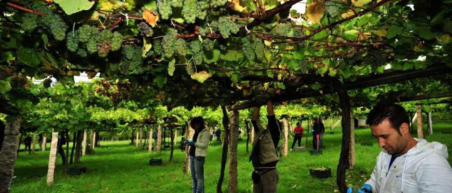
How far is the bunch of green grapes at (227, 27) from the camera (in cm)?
188.1
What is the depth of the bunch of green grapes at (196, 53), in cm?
212.3
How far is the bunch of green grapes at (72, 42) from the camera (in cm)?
176.0
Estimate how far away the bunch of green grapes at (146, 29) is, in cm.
178.8
